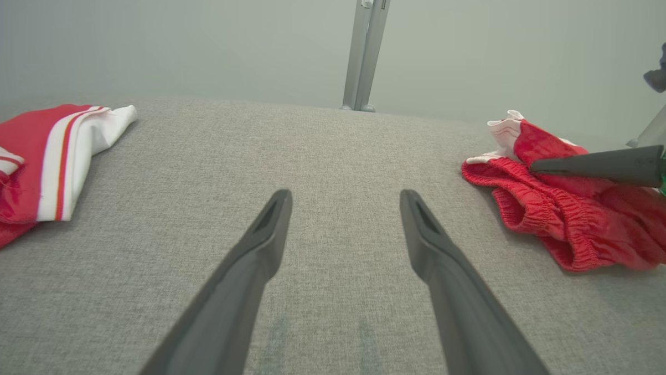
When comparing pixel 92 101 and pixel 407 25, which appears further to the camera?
pixel 407 25

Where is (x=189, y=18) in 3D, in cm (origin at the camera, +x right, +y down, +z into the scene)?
(-30.3, -35.9, 55.9)

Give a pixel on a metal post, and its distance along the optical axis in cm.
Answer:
[365,49], 63.1 cm

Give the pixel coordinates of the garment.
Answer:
(559,236)

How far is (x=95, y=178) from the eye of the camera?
21.7 centimetres

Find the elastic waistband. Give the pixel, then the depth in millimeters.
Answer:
[537, 209], 194 millimeters

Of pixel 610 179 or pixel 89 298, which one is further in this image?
pixel 610 179

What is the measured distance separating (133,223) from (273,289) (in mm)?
113

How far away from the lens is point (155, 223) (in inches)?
7.49

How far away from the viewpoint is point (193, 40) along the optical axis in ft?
1.923

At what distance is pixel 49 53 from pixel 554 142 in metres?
0.938

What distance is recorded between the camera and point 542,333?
163 mm

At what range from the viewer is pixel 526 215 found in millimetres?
195

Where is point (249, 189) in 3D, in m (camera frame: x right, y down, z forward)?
(-0.069, 0.001, 0.226)

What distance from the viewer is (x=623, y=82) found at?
71.6 centimetres

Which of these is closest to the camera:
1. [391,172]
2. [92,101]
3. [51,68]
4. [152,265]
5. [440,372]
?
[440,372]

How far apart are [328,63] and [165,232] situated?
1.869 feet

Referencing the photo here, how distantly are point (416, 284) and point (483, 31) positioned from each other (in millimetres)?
690

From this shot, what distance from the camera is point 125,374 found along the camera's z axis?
0.419 feet

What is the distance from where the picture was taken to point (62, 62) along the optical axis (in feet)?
1.944
